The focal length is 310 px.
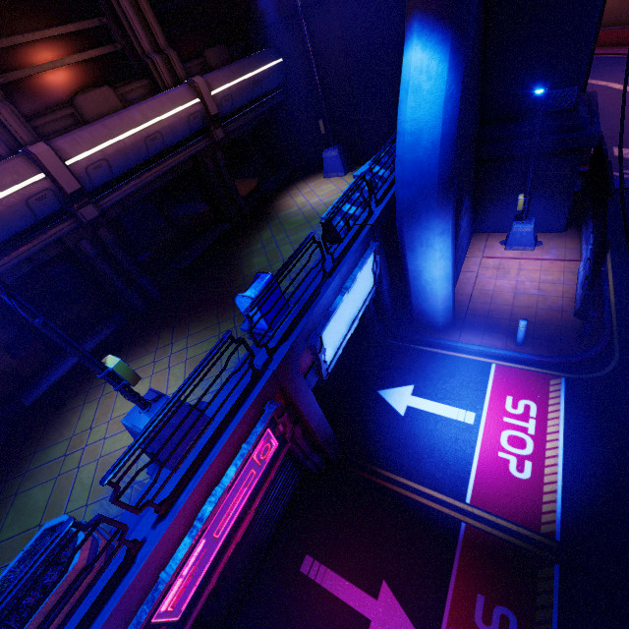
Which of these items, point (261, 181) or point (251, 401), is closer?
point (251, 401)

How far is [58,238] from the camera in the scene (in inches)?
312

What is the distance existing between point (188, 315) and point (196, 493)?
5.25 metres

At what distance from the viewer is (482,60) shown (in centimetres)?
1079

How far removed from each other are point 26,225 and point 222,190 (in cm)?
631

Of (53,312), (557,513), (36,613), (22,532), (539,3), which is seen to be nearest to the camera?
(36,613)

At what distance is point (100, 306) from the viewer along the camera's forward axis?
9.26 meters

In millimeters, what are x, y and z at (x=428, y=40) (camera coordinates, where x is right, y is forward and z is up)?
(2769, 7605, 6619)

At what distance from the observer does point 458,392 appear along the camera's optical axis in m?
9.73

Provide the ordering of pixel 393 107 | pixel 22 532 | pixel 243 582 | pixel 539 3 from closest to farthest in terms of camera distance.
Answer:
pixel 22 532
pixel 243 582
pixel 539 3
pixel 393 107

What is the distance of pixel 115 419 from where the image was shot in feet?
22.6

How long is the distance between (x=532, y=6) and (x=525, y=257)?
7.97 m

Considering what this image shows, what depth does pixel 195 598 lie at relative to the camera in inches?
198

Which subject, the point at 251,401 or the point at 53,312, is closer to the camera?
the point at 251,401

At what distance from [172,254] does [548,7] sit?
1396cm

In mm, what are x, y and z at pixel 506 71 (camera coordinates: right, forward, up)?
(6596, 10797, 8351)

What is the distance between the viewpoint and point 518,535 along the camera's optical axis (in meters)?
6.99

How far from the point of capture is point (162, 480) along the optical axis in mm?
5422

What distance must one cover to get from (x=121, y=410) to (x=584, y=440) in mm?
11150

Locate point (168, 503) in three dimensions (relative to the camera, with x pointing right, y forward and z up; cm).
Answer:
(-219, 472, -284)

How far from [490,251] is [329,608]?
1354 centimetres

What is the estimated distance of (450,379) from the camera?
10102 millimetres

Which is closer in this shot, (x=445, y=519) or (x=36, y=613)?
(x=36, y=613)
